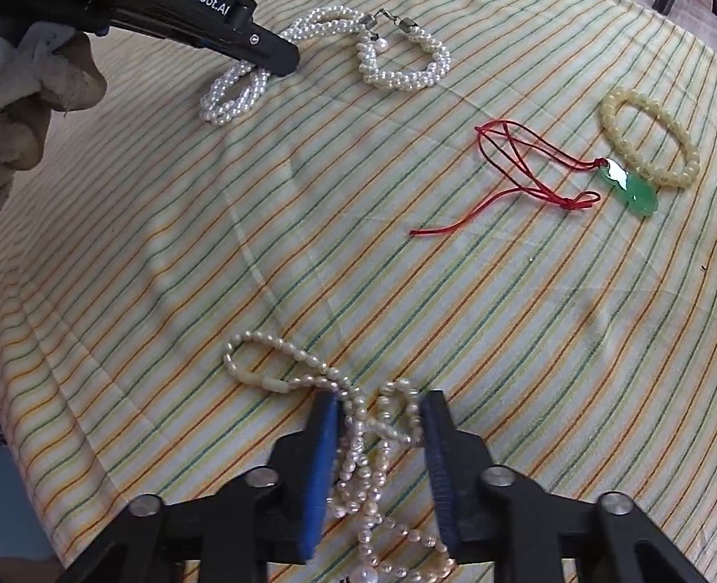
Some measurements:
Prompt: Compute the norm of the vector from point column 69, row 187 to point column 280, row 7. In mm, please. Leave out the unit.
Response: 167

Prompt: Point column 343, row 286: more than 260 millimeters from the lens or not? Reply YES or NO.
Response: NO

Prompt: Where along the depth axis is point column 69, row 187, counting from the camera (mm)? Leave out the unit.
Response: 171

